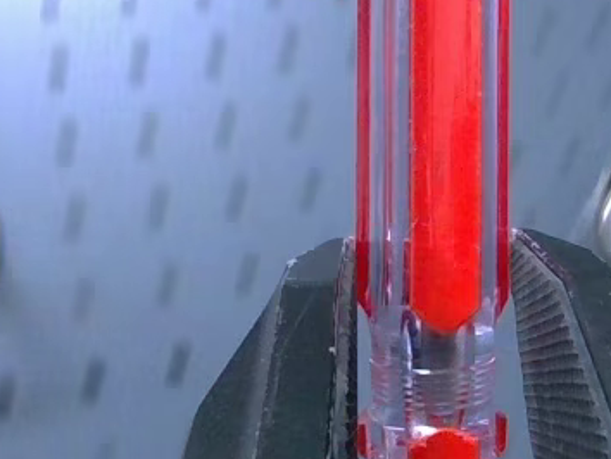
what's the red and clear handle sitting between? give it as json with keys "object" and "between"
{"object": "red and clear handle", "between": "the two dark gripper jaws"}
Camera-to-point at (318,335) range? (Unit: millimeters) A rough figure will do.
75 mm
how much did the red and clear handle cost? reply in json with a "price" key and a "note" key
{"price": null, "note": "can't tell the price from the photo"}
Depth of the spot near (80,42) from the viewer? (Unit: millimeters) A rough figure will do.
230 mm
I need to know which of the point at (40,128) and the point at (430,23) is farther from the camera.
The point at (40,128)
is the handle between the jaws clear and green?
no, it's clear and red.
Please determine how far apart the spot near (80,42) and the slim screwdriver near (432,92) are. (Unit: millimeters) A rough figure will do.
169 mm
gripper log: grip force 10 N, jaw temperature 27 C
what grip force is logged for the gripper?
the logged grip force is 10 N.
